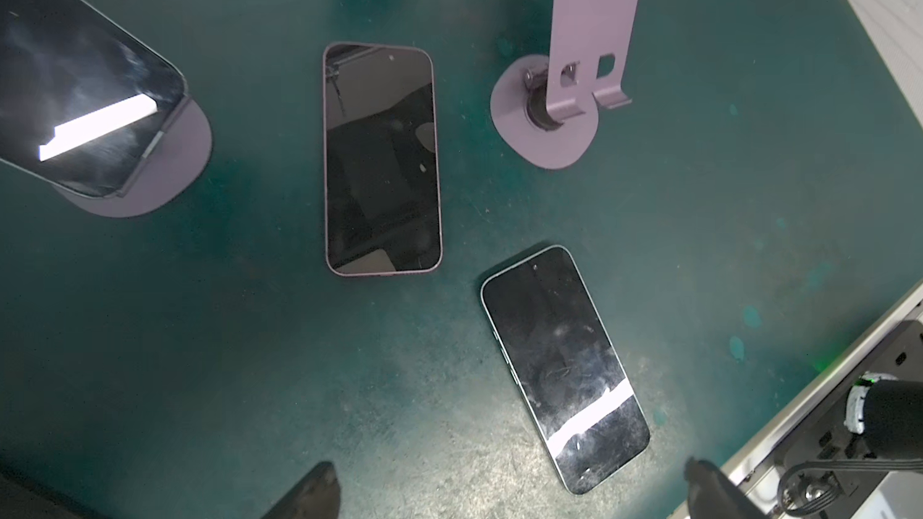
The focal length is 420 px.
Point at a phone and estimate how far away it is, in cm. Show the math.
Location: (548, 330)
Edges: (521, 391), (613, 348)
Span in the image = sqrt((613 - 521)**2 + (391 - 348)**2) = 102 px
True span ~ 7.1 cm
Distance = focal length * true span / span in the image = 420 * 7.1 / 102 = 29.2 cm
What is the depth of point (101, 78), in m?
0.185
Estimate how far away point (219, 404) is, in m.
0.234
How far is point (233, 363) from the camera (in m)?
0.239
